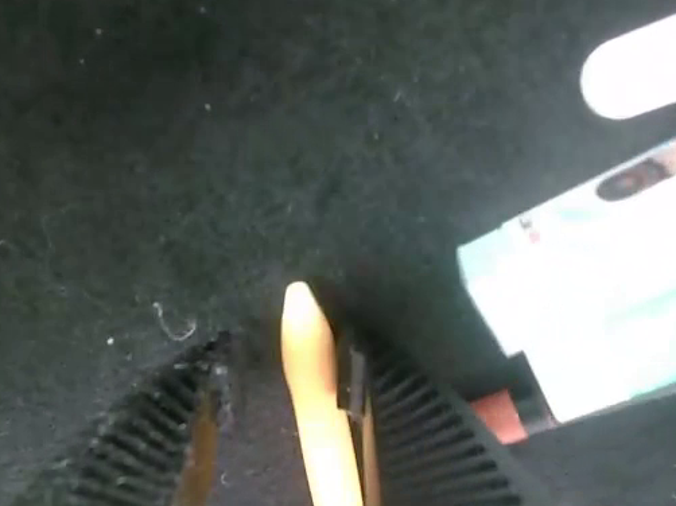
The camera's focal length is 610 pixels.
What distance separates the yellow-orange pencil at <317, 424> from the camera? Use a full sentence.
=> The range from the camera to the yellow-orange pencil at <317, 424> is 12.7 centimeters.
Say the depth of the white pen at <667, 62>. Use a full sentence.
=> The picture puts the white pen at <667, 62> at a depth of 9.8 centimeters.
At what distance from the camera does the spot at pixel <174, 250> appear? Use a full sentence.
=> The camera sees the spot at pixel <174, 250> at a depth of 11.7 centimeters.
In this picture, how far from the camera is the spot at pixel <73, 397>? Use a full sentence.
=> The picture puts the spot at pixel <73, 397> at a depth of 13.5 centimeters.
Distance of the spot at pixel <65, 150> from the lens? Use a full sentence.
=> The camera sees the spot at pixel <65, 150> at a depth of 10.8 centimeters.
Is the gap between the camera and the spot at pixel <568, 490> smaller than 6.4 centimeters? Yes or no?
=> no
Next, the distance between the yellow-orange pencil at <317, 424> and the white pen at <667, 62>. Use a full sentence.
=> The vector from the yellow-orange pencil at <317, 424> to the white pen at <667, 62> has a length of 9.1 centimeters.
